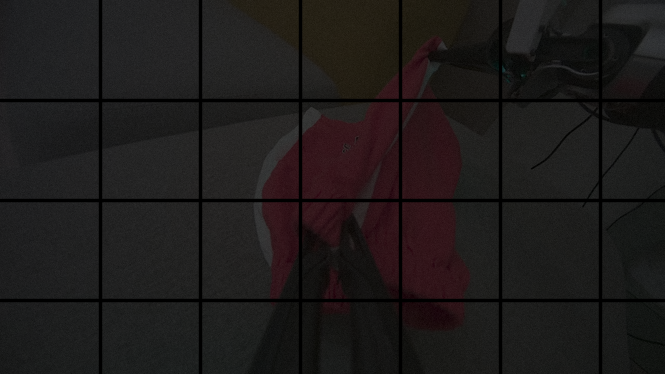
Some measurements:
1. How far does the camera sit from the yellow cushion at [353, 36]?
603 mm
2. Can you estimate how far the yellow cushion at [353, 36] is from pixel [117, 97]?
504 mm
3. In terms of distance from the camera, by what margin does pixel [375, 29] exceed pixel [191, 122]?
168 mm
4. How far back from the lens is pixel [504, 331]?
192 mm
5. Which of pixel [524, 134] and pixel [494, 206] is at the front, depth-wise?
pixel [494, 206]
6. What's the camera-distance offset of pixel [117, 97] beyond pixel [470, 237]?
81 mm
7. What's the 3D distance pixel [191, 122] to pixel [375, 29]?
443 mm
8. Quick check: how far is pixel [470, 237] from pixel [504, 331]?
88 mm
